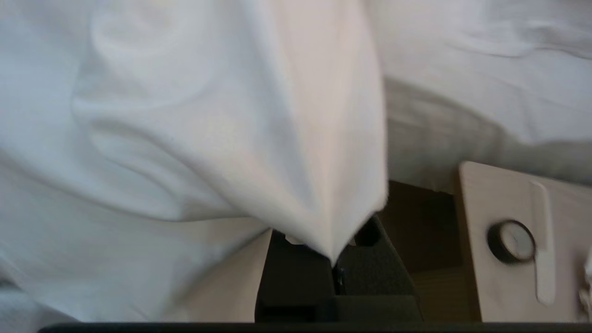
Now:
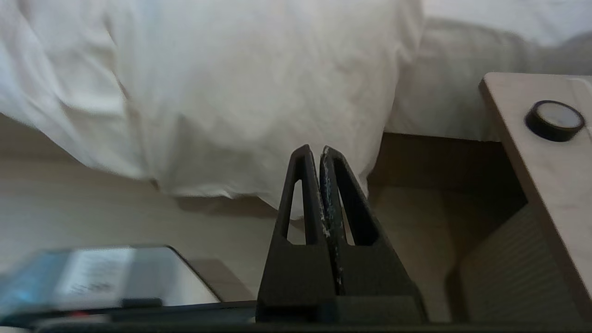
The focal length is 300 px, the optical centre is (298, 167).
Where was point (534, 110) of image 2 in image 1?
[498, 228]
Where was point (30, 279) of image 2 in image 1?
out of view
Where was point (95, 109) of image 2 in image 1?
out of view
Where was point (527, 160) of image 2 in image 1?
[479, 285]
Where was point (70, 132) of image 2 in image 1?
out of view
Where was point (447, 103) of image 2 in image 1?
[415, 167]
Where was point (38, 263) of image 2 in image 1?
out of view
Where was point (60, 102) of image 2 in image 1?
out of view
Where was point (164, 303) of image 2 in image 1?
out of view
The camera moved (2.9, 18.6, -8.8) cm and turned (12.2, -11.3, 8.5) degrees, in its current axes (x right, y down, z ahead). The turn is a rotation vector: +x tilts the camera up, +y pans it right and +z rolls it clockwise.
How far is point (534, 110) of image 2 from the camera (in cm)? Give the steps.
Match in image 1: (498, 228)
Lens distortion: small
Without the rotation = (498, 228) rotated by (-12.2, 11.3, -8.5) degrees = (631, 273)
Disparity in y = 273 - 110 = 163 px
Pixels from centre = 273 - 167 = 106 px
Depth = (focal length * move down - pixels from centre * move ahead) / disparity = (300 * 18.6 - 106 * (-8.8)) / 163 = (5580 - (-932.8)) / 163 = 6512.8 / 163 = 40.0 cm
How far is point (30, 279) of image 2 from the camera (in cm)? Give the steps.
Match in image 1: out of view, so can't triangulate
Depth: about 49.7 cm
